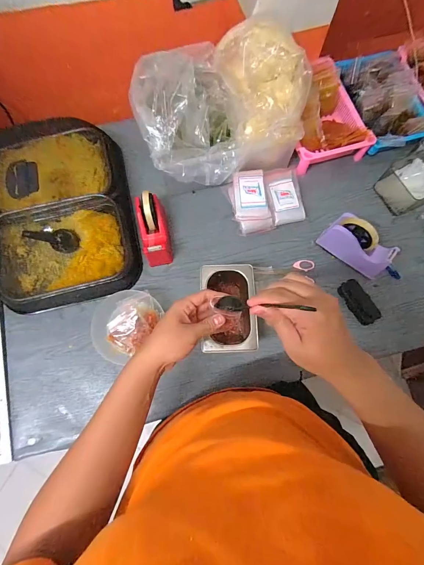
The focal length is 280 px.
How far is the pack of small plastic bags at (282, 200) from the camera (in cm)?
70.7
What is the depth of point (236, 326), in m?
0.561
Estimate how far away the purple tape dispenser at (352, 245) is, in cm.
64.6
